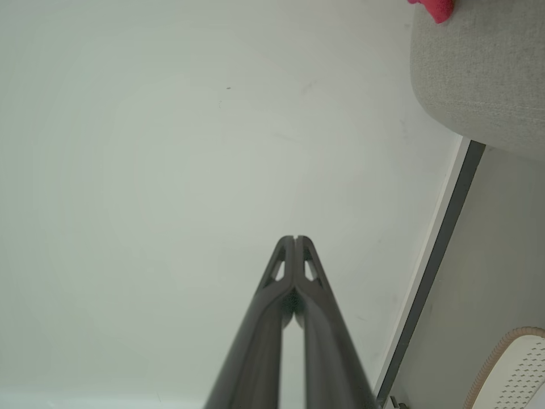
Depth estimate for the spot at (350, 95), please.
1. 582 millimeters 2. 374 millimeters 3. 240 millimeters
1.
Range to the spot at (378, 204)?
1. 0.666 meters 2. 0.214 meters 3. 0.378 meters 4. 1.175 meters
1.
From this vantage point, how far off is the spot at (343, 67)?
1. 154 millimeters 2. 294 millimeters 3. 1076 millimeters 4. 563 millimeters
4.
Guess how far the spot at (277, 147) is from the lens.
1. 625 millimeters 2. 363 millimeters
1.
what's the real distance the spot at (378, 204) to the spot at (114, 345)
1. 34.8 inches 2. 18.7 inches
1.
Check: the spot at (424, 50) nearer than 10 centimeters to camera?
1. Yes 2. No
2.
